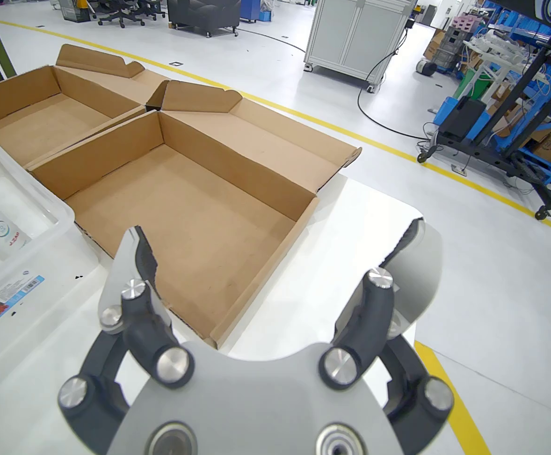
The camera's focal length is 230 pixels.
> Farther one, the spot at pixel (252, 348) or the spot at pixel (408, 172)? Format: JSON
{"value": "spot at pixel (408, 172)"}
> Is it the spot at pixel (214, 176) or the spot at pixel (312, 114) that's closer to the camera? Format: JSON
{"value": "spot at pixel (214, 176)"}
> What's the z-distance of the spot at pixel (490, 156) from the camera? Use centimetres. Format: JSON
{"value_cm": 160}
